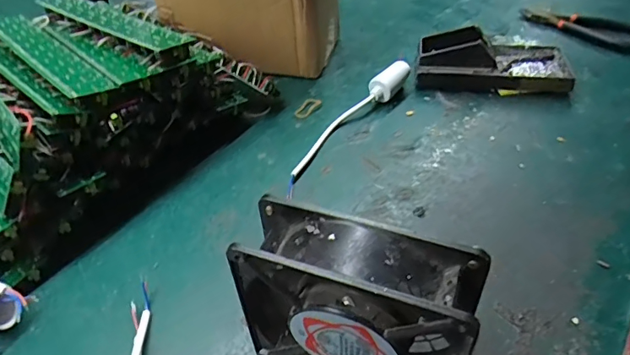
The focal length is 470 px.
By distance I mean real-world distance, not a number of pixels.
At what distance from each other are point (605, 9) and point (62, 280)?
2.703ft

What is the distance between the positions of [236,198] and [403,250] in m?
0.22

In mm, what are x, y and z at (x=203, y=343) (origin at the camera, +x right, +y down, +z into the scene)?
(-75, 113, 319)

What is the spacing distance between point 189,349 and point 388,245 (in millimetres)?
172

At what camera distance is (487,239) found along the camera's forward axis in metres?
0.37

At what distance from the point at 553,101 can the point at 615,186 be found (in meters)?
0.12

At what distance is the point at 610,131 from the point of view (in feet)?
1.51

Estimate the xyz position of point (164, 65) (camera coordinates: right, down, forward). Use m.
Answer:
(-0.125, -0.093, 0.390)

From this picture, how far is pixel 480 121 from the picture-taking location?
47.1 centimetres

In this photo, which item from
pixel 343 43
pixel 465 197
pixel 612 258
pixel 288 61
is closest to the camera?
pixel 612 258

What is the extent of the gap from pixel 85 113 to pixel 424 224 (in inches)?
11.07

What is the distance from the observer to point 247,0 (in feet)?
1.62

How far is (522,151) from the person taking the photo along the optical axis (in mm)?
438

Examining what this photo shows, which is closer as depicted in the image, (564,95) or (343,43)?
(564,95)

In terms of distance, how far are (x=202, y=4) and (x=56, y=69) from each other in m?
0.18

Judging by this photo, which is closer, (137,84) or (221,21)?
(137,84)

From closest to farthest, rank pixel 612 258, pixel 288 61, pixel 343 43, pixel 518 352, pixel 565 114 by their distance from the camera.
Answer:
pixel 518 352 < pixel 612 258 < pixel 565 114 < pixel 288 61 < pixel 343 43

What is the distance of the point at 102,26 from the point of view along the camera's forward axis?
1.391 feet

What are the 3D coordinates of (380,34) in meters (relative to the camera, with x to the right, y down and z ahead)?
(0.087, -0.189, 0.620)

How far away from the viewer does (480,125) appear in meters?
0.47

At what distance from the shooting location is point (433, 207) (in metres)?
0.40

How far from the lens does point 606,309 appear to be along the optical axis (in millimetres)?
319

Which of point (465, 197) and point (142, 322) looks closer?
point (142, 322)
